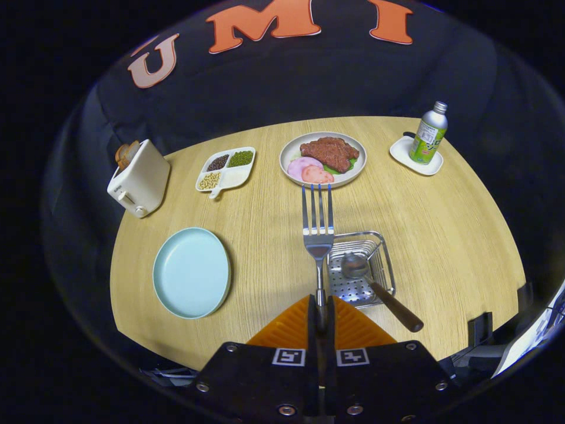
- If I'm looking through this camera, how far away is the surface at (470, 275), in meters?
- 0.210 m or so.
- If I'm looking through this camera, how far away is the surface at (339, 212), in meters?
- 0.365 m or so.
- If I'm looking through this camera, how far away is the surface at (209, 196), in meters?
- 0.443 m or so.
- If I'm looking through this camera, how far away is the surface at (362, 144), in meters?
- 0.474 m or so.
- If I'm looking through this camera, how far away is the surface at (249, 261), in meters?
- 0.351 m or so.
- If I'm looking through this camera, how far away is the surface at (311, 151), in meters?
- 0.454 m or so.
